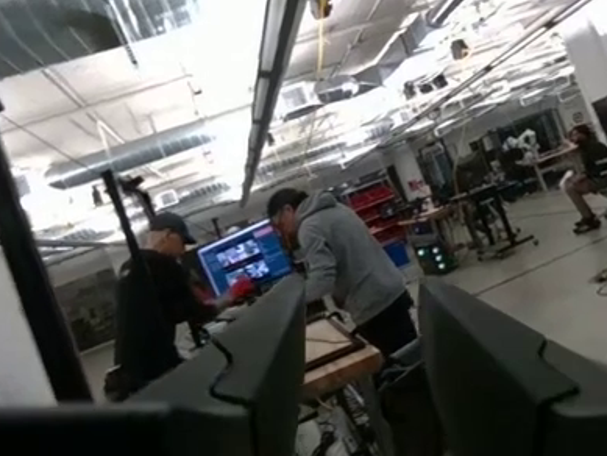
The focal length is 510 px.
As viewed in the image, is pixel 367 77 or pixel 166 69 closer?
pixel 166 69

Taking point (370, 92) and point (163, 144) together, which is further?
point (370, 92)

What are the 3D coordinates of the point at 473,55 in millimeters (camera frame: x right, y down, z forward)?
(1940, -1968, 5642)

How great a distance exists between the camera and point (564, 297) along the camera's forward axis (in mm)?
4183

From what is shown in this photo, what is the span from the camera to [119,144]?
17.572 feet

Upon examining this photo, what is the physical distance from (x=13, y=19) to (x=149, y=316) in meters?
1.505

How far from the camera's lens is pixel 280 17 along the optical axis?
2336 millimetres

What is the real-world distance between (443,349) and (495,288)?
5395 millimetres

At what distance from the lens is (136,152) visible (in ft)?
17.369

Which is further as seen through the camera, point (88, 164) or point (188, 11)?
point (88, 164)

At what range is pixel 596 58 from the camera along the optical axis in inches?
190.54

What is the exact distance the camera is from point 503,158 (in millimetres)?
5697

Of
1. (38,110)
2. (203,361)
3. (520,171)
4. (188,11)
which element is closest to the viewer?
(203,361)

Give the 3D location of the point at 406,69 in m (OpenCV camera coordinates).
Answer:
(1.187, -1.826, 5.739)

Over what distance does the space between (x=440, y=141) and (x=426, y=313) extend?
6.062 m

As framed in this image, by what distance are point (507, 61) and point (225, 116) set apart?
127.50 inches

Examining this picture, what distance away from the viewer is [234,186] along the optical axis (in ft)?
18.766

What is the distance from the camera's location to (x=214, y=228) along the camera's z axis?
18.829ft

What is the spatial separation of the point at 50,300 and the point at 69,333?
0.051 meters

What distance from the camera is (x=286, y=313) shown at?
0.085 metres

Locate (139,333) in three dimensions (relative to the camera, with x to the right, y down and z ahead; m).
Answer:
(-0.649, 0.416, 2.051)

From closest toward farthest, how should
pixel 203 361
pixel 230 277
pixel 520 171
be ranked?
pixel 203 361, pixel 230 277, pixel 520 171

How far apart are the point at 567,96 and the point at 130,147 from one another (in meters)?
4.832
